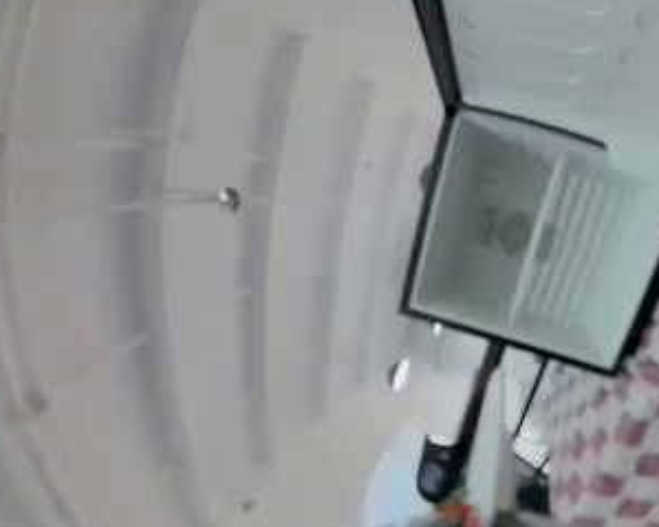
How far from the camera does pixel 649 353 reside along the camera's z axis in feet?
1.20

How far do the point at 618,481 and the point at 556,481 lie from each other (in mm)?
259

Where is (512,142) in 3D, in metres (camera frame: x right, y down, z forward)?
(0.327, -0.254, 0.586)

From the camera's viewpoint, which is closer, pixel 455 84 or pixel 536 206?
pixel 455 84

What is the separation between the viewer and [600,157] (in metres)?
0.46

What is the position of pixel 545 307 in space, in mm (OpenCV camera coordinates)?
(490, 83, 657)

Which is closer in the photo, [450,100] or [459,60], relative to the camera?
[459,60]

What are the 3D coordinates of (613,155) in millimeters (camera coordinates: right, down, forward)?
(375, -185, 365)

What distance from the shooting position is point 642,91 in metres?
0.27

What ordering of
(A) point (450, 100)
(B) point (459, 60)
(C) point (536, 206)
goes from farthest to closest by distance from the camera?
1. (C) point (536, 206)
2. (A) point (450, 100)
3. (B) point (459, 60)

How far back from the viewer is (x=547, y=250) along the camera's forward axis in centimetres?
64.7

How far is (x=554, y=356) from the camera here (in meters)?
0.48

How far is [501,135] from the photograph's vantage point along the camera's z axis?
57.8cm

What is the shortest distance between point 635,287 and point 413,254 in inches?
16.40

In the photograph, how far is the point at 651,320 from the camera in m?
0.40

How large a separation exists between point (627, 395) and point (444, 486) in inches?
37.08

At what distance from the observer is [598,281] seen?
587 mm

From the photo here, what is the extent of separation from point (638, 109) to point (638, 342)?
0.41m

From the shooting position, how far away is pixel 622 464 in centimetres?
35.0

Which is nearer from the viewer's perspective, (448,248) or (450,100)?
(450,100)

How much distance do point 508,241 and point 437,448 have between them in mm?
842

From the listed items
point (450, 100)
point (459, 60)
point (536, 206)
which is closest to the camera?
point (459, 60)

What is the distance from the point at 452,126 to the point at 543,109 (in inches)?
6.32
